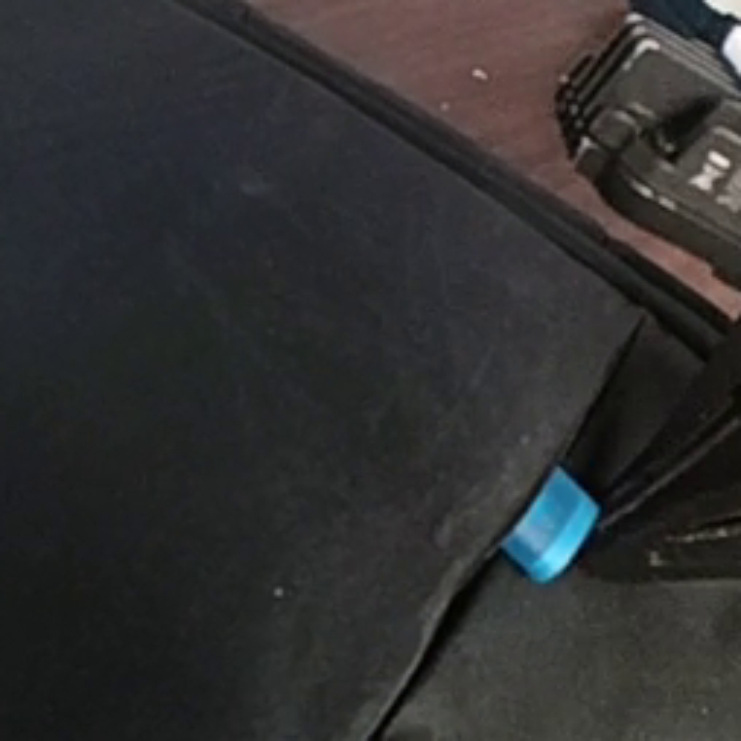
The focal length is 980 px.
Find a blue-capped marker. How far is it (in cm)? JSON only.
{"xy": [552, 529], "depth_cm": 21.1}
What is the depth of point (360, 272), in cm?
21.2
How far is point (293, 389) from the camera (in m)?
0.190
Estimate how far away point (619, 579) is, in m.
0.218
